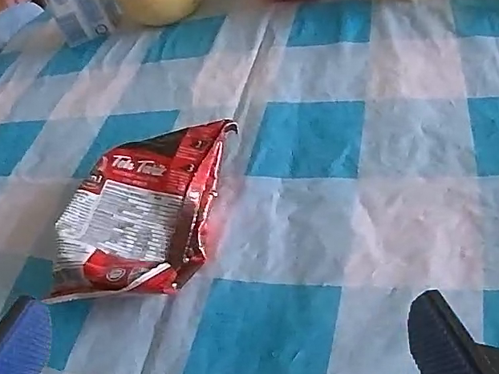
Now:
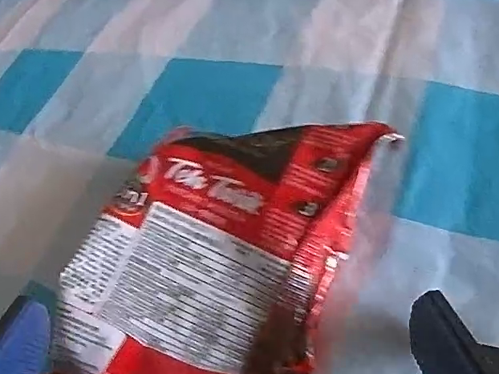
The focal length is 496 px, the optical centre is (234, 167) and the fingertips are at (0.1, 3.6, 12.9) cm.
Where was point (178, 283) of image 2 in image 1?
[123, 220]
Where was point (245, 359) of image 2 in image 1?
[165, 255]
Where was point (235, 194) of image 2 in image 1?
[151, 168]
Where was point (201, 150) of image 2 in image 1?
[130, 148]
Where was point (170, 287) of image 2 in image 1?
[119, 223]
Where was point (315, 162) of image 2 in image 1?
[192, 144]
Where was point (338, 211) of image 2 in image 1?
[207, 166]
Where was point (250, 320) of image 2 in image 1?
[166, 234]
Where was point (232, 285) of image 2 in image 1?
[154, 217]
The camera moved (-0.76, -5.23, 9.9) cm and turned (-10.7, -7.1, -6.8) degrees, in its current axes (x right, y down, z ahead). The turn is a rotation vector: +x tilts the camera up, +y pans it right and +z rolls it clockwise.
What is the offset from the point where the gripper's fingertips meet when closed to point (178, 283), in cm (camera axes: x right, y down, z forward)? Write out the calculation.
Match in image 1: (123, 220)
Lens distortion: small
Without the rotation = (123, 220) rotated by (10.7, 7.1, 6.8) degrees = (186, 117)
Disparity in y = 117 - 283 = -166 px
Pixels from centre = 117 - 167 = -50 px
Depth = (focal length * move down - pixels from centre * move ahead) / disparity = (496 * (-5.23) - (-50) * 9.9) / (-166) = (-2594.08 - (-495)) / (-166) = -2099.08 / (-166) = 12.6 cm
Right of the camera = (x - centre x) * depth / focal length = (178 - 234) * 12.6 / 496 = -1.4 cm
Down from the camera = (y - centre y) * depth / focal length = (283 - 167) * 12.6 / 496 = 2.9 cm
Offset = (right, down, depth) - fingertips = (-1.4, 2.9, 12.6) - (0.1, 3.6, 12.9) = (-1.5, -0.7, -0.3) cm
Between the fingers? yes
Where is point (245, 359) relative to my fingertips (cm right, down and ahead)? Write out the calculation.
Match in image 1: (165, 255)
Lens distortion: large, but it mostly cancels out here
Without the rotation = (165, 255) rotated by (10.7, 7.1, 6.8) degrees = (223, 156)
Disparity in y = 156 - 359 = -203 px
Pixels from centre = 156 - 167 = -11 px
Depth = (focal length * move down - pixels from centre * move ahead) / disparity = (496 * (-5.23) - (-11) * 9.9) / (-203) = (-2594.08 - (-108.9)) / (-203) = -2485.18 / (-203) = 12.2 cm
Right of the camera: about 0.3 cm
Down from the camera: about 5.0 cm
Offset = (right, down, depth) - fingertips = (0.3, 5.0, 12.2) - (0.1, 3.6, 12.9) = (0.2, 1.4, -0.7) cm
Between the fingers? maybe
